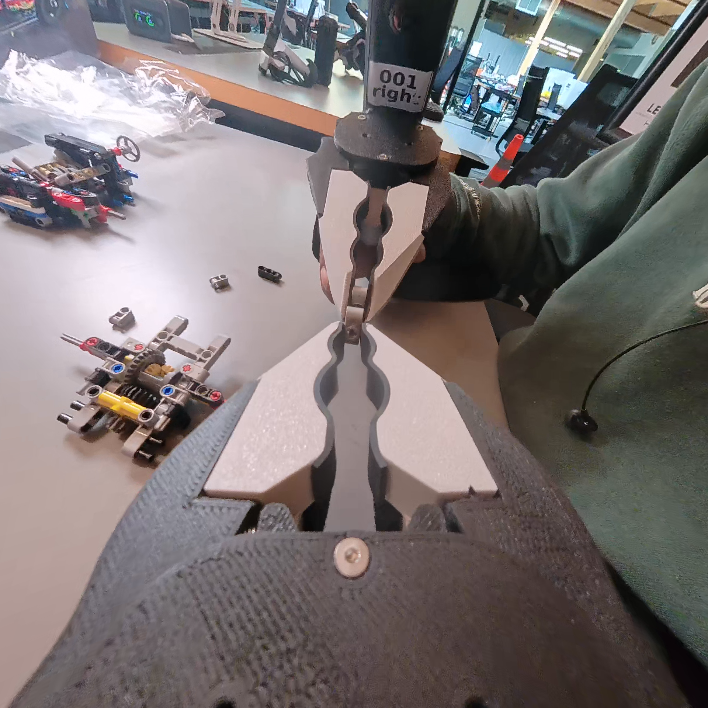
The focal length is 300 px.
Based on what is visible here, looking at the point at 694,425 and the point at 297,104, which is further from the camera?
the point at 297,104

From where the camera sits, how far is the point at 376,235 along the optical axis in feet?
0.733

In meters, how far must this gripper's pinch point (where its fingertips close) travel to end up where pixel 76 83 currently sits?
0.523

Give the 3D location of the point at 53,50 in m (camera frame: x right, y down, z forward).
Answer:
(-0.428, -0.432, 0.423)

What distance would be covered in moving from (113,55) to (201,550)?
0.793 m

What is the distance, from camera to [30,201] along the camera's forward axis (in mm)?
248

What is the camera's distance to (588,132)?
36.31 inches

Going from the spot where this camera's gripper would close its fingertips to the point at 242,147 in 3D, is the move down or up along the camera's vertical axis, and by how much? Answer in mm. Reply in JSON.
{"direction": "up", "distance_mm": 337}

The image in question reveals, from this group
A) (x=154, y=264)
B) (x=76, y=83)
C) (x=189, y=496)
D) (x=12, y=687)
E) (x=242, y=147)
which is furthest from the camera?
(x=242, y=147)

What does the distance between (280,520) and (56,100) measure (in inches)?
22.53

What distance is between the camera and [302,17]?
373.8 centimetres

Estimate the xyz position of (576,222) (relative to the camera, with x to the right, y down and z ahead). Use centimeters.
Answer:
(23.1, -13.7, 30.8)

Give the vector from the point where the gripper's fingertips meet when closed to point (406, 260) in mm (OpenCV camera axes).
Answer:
(30, -39, 19)

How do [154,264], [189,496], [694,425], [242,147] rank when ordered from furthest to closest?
[242,147] > [154,264] > [694,425] > [189,496]

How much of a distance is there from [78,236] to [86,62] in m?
0.348

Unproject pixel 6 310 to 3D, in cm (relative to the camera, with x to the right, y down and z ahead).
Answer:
(-23.9, -3.0, 20.4)

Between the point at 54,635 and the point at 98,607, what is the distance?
0.411 feet

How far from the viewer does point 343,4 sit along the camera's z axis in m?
4.066

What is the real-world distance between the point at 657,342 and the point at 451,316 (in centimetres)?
16.9

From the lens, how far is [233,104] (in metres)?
0.535

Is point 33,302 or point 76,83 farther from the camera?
point 76,83

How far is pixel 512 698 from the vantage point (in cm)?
3.7

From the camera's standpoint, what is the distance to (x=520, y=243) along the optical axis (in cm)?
34.2

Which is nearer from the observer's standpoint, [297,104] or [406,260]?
[406,260]

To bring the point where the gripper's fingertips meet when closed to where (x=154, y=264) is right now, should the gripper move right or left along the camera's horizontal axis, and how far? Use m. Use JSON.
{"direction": "left", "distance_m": 0.181}

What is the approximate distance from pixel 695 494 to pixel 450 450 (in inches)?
6.13

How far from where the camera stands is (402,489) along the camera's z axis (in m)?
0.068
